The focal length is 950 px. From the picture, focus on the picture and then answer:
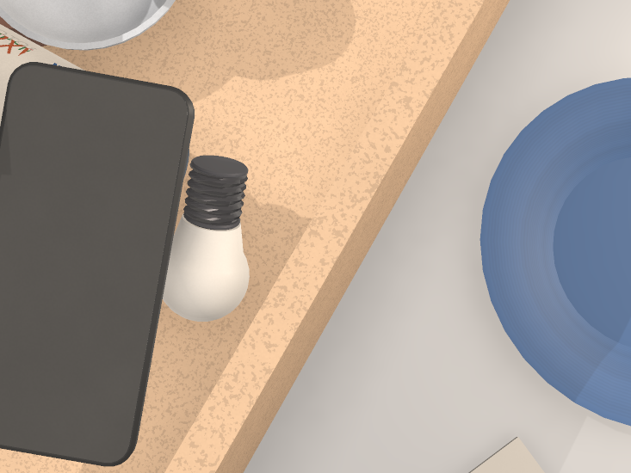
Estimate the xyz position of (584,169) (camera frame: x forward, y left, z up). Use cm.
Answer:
(46.1, -13.1, 3.2)

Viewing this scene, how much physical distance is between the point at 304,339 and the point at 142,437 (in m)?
0.133

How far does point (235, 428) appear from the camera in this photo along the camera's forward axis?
27.1cm

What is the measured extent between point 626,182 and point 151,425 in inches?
9.99

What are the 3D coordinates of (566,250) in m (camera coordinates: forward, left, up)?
(0.453, -0.120, -0.007)

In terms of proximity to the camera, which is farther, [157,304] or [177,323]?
[177,323]

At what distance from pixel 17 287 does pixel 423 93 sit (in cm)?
17.3

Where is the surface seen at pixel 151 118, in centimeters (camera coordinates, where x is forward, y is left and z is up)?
(36.0, 6.2, 4.5)

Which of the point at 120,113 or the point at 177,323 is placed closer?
the point at 120,113

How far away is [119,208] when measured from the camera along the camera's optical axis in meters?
0.360

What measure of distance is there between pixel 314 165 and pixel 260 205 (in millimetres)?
33

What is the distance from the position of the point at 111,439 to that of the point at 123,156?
0.108 metres

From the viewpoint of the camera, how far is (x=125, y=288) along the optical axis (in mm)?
361

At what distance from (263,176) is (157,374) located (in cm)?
10.7

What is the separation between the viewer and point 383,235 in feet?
1.503

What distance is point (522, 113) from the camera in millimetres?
472

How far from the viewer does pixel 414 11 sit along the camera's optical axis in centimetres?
48.0

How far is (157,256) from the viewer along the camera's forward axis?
1.184 ft

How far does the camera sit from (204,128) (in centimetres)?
46.5

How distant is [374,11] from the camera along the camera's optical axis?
0.480 meters
